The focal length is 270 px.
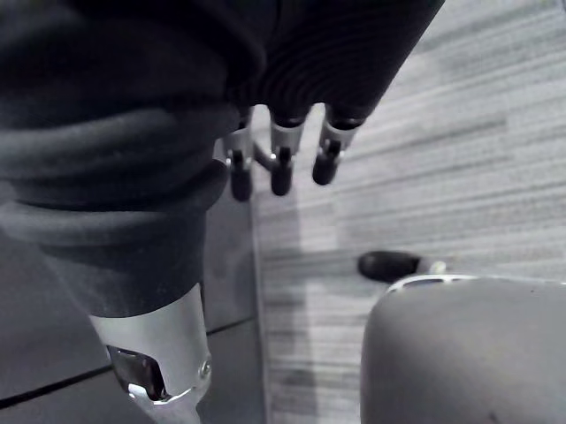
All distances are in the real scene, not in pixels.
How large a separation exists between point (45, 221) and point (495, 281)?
7.94 inches

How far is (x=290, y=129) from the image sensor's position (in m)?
0.109

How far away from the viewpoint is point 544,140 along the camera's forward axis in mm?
463

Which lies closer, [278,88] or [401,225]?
[278,88]

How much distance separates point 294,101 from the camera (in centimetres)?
8.5

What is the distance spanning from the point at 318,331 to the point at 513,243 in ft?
1.351

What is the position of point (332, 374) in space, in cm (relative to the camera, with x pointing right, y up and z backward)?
(12.4, -34.0, -58.1)

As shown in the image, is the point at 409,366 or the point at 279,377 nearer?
the point at 409,366

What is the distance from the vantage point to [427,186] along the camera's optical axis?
537mm

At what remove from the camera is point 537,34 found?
1.548 feet

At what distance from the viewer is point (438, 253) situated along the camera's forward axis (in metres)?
0.520

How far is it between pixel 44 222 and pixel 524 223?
25.19 inches

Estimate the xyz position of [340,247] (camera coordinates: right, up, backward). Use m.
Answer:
(0.144, -0.062, -0.602)

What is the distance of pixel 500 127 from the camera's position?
0.495 meters

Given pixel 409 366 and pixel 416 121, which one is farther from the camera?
pixel 416 121

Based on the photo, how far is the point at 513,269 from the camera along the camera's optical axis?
0.469 metres

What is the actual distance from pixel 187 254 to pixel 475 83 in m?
0.671

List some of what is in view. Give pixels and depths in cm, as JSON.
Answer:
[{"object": "grey plank floor", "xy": [461, 177], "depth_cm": 51.4}]
